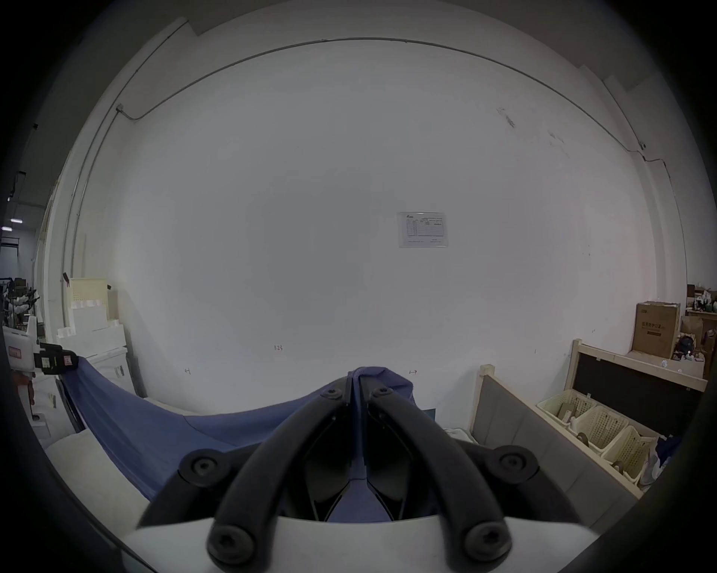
At what distance from the camera does the surface at (486,152) appear in cm? Answer: 86.4 cm.
So is the surface at (373,296) further from the camera than 36 cm, would you say? Answer: Yes.
distance from camera to the surface at (530,204) in cm? Answer: 86.5 cm.
Distance of the surface at (341,351) relative to the surface at (479,411) in cm? Answer: 69.5 cm.
I want to know how far the surface at (341,351) is from the camera. Answer in cm. Answer: 89.3 cm.
Which is further into the scene, the surface at (479,411) or the surface at (492,213)? Answer: The surface at (492,213).
